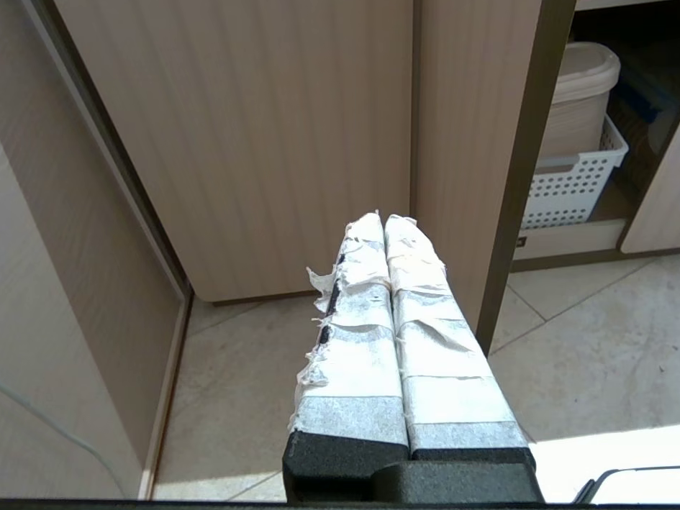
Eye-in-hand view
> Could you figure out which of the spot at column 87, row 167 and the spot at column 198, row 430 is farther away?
The spot at column 198, row 430.
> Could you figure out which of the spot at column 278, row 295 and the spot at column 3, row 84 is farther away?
The spot at column 278, row 295.
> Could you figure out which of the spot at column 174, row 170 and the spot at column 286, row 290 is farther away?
The spot at column 286, row 290.
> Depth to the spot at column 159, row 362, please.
~32.9 inches.
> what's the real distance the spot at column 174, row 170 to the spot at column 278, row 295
~14.3 inches.
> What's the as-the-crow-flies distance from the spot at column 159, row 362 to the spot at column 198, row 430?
~5.5 inches.
